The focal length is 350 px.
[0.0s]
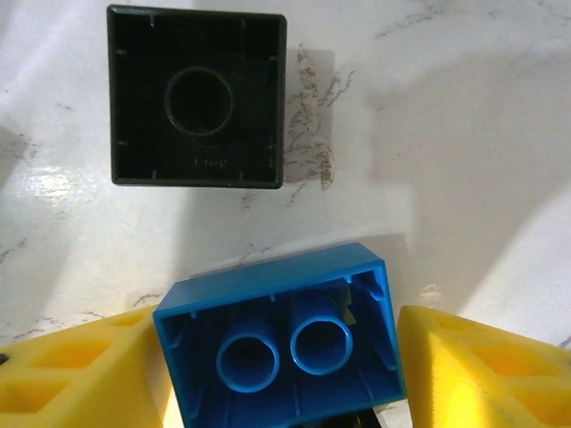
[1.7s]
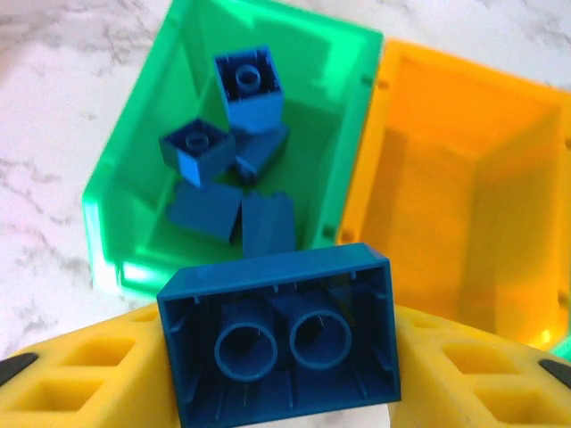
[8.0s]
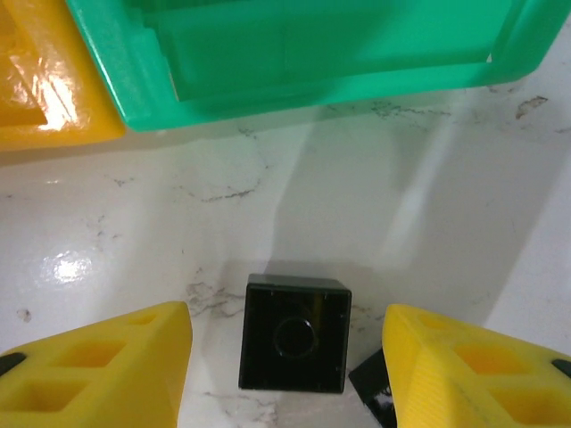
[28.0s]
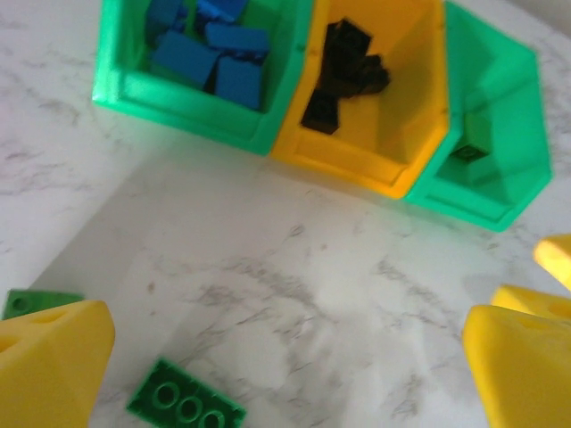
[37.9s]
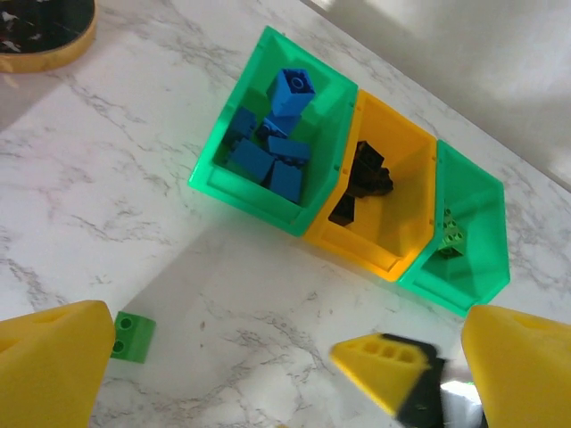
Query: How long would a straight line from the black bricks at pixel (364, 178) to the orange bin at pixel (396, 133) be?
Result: 7.4 cm
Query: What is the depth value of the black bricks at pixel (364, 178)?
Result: 40.3 cm
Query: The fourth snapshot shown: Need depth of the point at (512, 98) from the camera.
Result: 34.8 cm
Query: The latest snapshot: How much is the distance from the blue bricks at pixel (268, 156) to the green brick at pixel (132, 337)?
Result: 20.3 cm
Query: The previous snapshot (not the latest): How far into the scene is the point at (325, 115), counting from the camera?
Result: 28.9 cm
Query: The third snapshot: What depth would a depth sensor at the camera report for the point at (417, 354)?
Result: 7.3 cm
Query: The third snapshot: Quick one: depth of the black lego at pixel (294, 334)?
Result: 10.6 cm
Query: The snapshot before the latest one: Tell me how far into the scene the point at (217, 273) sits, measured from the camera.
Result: 25.0 cm
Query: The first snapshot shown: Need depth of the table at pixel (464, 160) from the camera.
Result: 9.3 cm
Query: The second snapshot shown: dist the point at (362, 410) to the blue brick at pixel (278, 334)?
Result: 18.6 cm
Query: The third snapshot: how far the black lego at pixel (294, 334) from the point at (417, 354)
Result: 4.2 cm
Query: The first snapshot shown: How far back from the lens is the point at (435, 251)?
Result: 9.6 cm
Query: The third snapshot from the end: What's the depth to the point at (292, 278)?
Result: 12.2 cm
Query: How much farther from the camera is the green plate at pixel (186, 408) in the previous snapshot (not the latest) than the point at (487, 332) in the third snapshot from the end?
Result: 12.7 cm
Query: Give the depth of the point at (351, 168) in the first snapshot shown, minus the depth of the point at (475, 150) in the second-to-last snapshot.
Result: -26.1 cm
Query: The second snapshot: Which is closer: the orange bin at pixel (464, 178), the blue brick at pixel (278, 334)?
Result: The blue brick
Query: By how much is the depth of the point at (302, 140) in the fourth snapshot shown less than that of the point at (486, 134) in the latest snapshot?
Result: 39.9 cm
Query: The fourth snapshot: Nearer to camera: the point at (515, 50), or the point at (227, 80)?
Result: The point at (227, 80)
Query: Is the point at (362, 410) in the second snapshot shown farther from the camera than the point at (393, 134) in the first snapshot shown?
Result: Yes
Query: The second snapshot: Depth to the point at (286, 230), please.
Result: 21.2 cm
